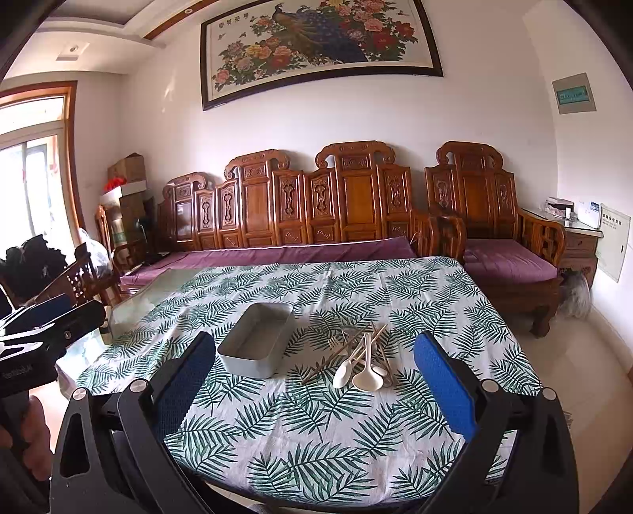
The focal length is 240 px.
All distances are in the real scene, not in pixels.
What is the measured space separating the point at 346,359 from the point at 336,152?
1.359m

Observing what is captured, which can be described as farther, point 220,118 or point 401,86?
point 220,118

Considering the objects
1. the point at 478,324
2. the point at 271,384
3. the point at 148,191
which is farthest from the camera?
the point at 148,191

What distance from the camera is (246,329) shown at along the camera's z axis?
578 millimetres

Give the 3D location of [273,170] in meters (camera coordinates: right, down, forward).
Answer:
(-0.285, -0.666, 1.579)

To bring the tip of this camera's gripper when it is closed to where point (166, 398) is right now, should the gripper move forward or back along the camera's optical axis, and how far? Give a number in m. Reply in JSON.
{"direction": "back", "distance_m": 0.062}

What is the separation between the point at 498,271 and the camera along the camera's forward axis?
0.879 m

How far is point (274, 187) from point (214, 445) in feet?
5.122

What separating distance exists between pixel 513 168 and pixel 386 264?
1.404 m

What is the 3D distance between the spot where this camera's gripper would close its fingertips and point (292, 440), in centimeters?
29.8

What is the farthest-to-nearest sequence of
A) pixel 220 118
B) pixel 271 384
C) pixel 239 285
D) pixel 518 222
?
pixel 220 118
pixel 518 222
pixel 239 285
pixel 271 384

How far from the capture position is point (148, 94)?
152.0cm

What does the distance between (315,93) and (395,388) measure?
5.627 feet

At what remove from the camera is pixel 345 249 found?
4.606 ft

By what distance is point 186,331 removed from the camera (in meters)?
0.613

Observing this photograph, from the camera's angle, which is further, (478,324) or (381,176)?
(381,176)

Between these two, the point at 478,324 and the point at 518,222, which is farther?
the point at 518,222

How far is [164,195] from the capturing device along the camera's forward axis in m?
1.828

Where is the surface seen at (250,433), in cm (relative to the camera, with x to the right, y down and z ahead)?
(-10.6, 27.5, 32.3)

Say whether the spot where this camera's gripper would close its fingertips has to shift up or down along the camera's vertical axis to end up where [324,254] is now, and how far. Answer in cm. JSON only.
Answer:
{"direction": "up", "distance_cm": 10.7}

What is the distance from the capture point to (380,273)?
2.696ft

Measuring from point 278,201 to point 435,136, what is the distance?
1171 millimetres

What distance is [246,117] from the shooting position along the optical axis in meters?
1.506

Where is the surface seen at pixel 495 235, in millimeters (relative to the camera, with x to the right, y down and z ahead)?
(1212, -214, 1299)

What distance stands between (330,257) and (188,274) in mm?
731

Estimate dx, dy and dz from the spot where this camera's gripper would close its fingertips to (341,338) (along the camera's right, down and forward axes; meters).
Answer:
(0.058, 0.127, 0.412)

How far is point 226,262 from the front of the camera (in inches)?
57.01
